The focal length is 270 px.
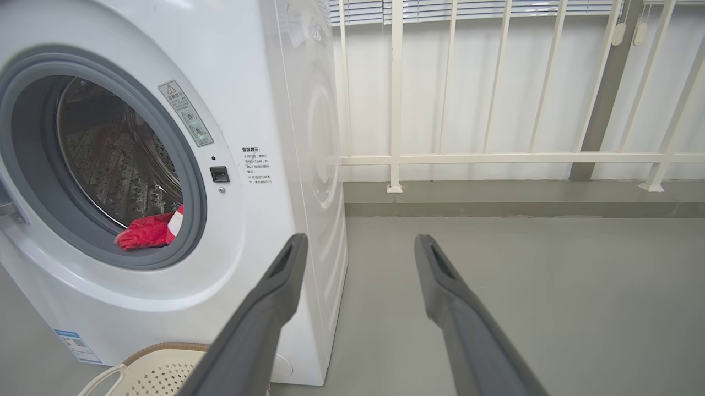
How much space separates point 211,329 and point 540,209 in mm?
1303

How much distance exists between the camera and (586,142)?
4.043 feet

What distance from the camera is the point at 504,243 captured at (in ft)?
3.35

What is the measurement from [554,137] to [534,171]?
180 millimetres

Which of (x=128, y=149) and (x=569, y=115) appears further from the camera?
(x=569, y=115)

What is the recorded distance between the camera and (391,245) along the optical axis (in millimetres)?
1058

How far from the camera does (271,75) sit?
0.30 metres

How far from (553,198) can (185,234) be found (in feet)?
4.57

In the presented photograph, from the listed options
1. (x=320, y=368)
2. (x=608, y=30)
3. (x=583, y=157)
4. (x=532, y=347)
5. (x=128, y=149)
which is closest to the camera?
(x=320, y=368)

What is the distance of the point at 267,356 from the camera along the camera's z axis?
0.230 ft

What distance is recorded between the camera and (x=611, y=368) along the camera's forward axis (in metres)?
0.56

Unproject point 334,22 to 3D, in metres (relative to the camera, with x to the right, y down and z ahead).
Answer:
(-0.066, -0.852, 1.154)

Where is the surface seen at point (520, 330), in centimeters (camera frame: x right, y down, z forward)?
(43.3, 28.4, 67.0)

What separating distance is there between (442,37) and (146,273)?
1.37 metres

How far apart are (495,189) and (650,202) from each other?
627mm

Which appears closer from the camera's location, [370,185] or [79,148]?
[79,148]

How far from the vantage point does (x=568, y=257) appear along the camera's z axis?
0.92 meters

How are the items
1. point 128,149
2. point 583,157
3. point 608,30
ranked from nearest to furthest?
point 128,149
point 608,30
point 583,157

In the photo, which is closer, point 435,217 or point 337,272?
point 337,272

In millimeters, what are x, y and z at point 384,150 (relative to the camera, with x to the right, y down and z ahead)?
(177, -354, 1386)

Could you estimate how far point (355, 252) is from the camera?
102.0 centimetres

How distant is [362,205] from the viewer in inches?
49.71

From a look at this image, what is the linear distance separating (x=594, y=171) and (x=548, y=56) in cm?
62.3
